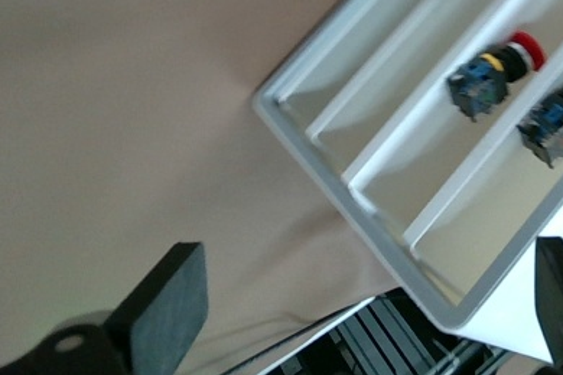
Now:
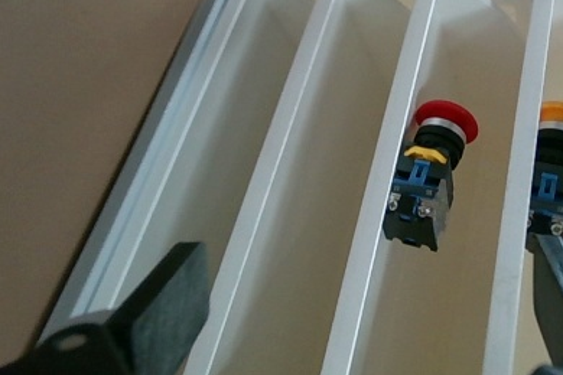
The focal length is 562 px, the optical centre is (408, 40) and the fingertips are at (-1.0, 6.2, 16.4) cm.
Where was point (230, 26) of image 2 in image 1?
out of view
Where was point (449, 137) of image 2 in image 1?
[516, 59]
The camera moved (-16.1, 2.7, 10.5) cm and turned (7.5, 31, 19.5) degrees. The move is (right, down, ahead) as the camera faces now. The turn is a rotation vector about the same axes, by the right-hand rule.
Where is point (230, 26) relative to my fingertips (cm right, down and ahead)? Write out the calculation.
Same point in image 1: out of view, so can't triangulate
Estimated depth ≈ 35.7 cm
Right of the camera = (x - centre x) * depth / focal length = (230 - 408) * 35.7 / 562 = -11.3 cm
Down from the camera = (y - centre y) * depth / focal length = (26 - 40) * 35.7 / 562 = -0.9 cm
From the fingertips = (right, down, depth) - fingertips = (-11.3, -0.9, 35.7) - (-1.0, 6.2, 16.4) = (-10.3, -7.1, 19.3) cm
If I closed now, would that point be between the fingertips? no
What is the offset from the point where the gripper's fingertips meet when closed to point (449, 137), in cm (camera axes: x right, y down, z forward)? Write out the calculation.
Same point in image 1: (516, 59)
Lens distortion: small
Without the rotation = (516, 59) rotated by (-7.5, -31, -19.5) degrees = (221, 151)
Shift in x = 221 - 449 = -228 px
Pixels from centre = 221 - 408 = -187 px
Depth = (focal length * move right - pixels from centre * move ahead) / shift = (562 * (-16.1) - (-187) * 10.5) / (-228) = (-9048.2 - (-1963.5)) / (-228) = -7084.7 / (-228) = 31.1 cm
Right of the camera = (x - centre x) * depth / focal length = (449 - 408) * 31.1 / 562 = 2.3 cm
Down from the camera = (y - centre y) * depth / focal length = (137 - 40) * 31.1 / 562 = 5.4 cm
From the fingertips = (right, down, depth) - fingertips = (2.3, 5.4, 31.1) - (-1.0, 6.2, 16.4) = (3.3, -0.8, 14.7) cm
If I closed now, would that point be between the fingertips? no
